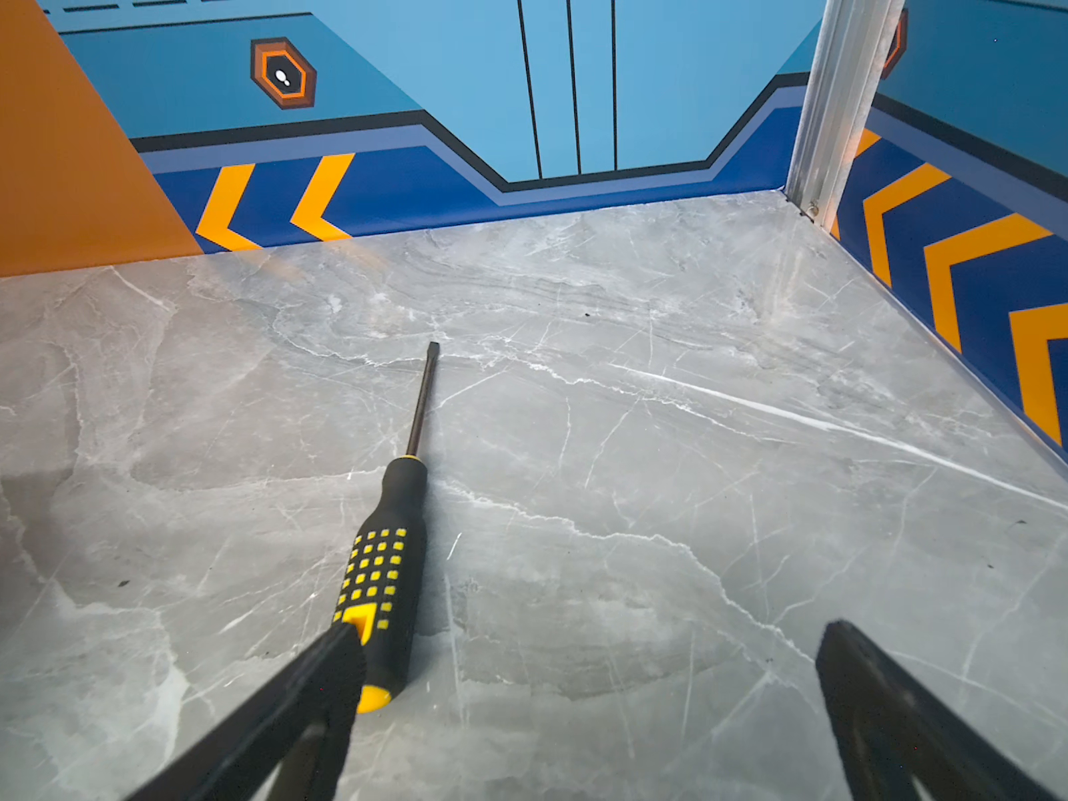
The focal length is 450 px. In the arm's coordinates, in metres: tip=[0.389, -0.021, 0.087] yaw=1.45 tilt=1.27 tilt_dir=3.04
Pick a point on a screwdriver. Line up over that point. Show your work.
Screwdriver: pixel (388, 552)
Where the gripper would land: (607, 734)
Error right in the picture ≈ -0.081 m
Error up in the picture ≈ 0.050 m
Picture right, in the arm's axes = (cos(yaw), sin(yaw)) = (cos(1.45), sin(1.45)) = (0.121, 0.993)
Picture up, in the arm's axes = (-sin(yaw), cos(yaw)) = (-0.993, 0.121)
Move = error right · picture right + error up · picture up = -0.081 · (0.121, 0.993) + 0.050 · (-0.993, 0.121) = (-0.059, -0.074) m
Target = tip + move = (0.389, -0.021) + (-0.059, -0.074) = (0.330, -0.095) m
Length of the move = √((-0.059)² + (-0.074)²) = 0.095 m
Lined up to begin with (within 0.02 m)? 0.095 ≥ 0.02, so no
